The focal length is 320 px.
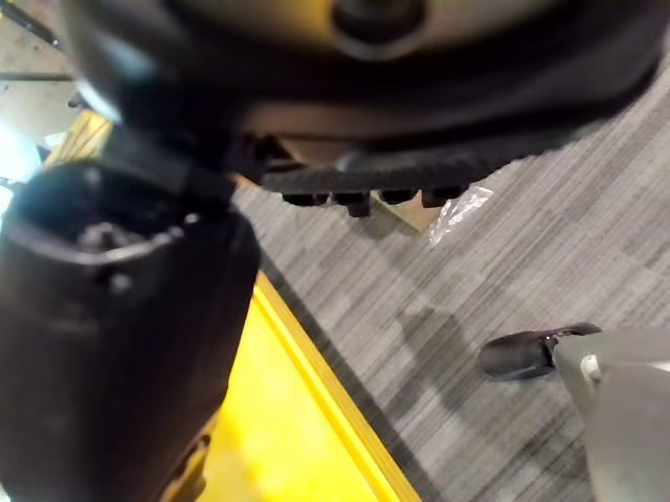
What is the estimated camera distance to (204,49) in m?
0.069

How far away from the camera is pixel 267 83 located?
0.073 metres

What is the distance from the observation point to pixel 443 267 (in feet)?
2.187

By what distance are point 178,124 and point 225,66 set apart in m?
0.029

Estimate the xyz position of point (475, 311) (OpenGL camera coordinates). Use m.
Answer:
(0.263, -0.106, -0.619)

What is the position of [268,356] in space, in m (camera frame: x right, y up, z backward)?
(-0.113, -0.157, -0.500)

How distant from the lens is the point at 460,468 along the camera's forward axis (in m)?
0.563

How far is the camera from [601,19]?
60 millimetres

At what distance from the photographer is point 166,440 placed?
12.3 cm

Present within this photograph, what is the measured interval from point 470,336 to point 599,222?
30.9 cm

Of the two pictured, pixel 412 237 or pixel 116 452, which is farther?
pixel 412 237

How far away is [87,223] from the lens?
0.093 metres

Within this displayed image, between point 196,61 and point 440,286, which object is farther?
point 440,286

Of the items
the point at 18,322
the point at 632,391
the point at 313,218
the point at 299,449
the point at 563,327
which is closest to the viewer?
the point at 18,322

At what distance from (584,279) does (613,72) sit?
24.36 inches

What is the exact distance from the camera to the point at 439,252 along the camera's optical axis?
679 mm

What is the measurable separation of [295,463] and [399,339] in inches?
12.21

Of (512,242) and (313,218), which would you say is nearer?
(512,242)

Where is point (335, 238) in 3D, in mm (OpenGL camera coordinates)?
(-12, 43, -792)

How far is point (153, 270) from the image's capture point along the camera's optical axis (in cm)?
10.1

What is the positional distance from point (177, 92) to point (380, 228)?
0.688 meters

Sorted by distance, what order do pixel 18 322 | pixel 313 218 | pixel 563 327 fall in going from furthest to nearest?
1. pixel 313 218
2. pixel 563 327
3. pixel 18 322

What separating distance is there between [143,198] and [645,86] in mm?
143
